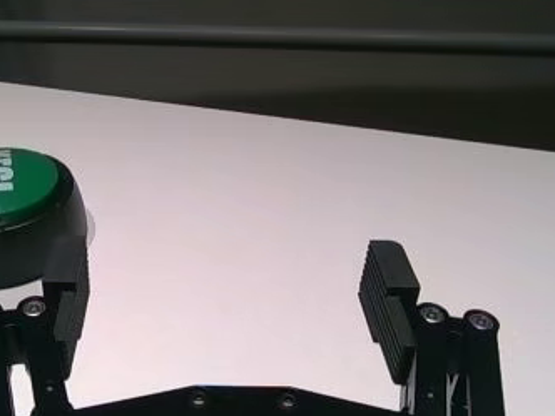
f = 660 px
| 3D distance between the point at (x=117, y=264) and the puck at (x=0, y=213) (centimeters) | 6.6 |
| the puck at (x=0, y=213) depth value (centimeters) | 27.7 |
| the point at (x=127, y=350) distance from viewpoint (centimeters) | 27.5 |
